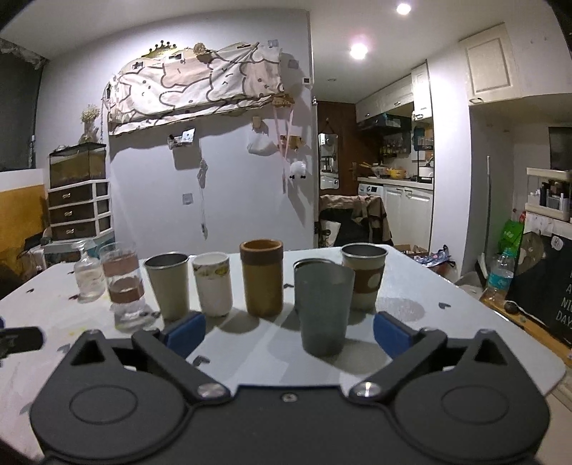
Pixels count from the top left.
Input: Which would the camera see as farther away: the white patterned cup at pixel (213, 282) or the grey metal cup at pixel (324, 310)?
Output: white patterned cup
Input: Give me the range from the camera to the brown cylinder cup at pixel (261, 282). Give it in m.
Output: 0.423
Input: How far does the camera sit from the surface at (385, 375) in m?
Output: 0.062
